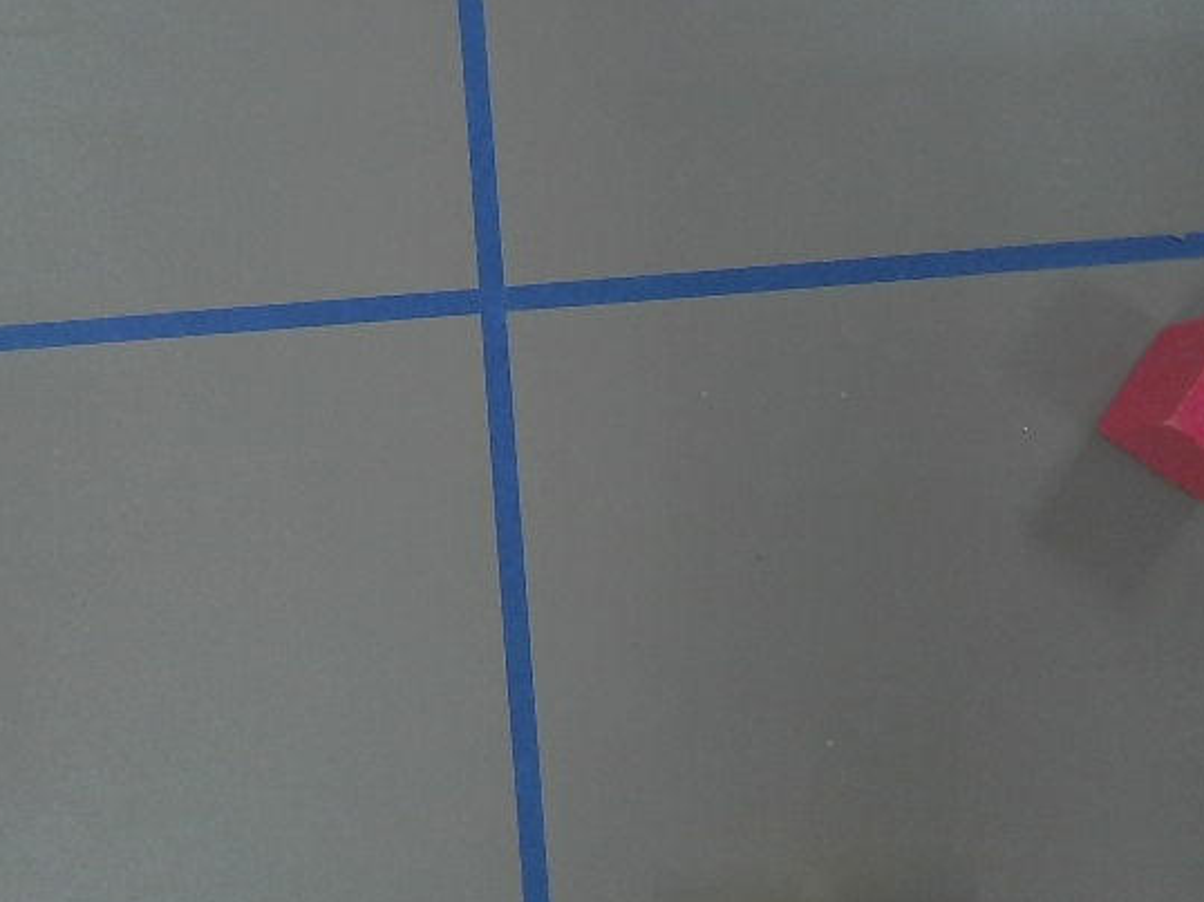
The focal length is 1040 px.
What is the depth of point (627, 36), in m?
0.411
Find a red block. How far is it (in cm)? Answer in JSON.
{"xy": [1180, 415], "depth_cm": 35.0}
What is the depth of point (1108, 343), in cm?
40.3
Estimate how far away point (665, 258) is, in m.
0.408
